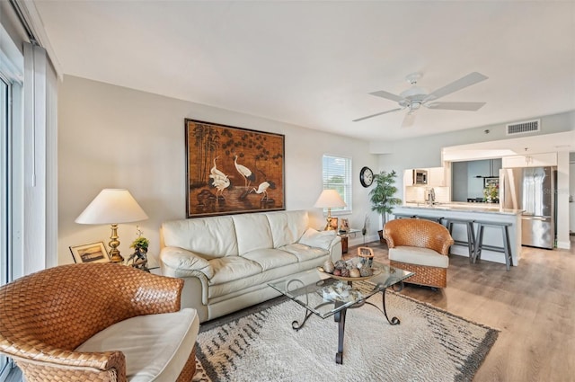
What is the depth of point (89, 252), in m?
2.37
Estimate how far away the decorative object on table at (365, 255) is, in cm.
240.5
